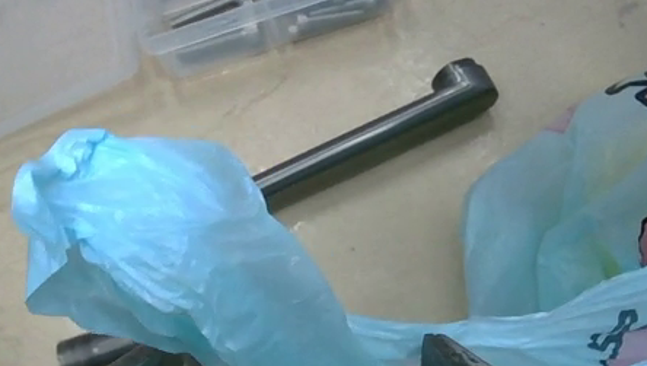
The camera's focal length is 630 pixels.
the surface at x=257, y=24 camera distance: 342 millimetres.
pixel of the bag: x=174, y=263
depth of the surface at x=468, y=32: 336 millimetres.
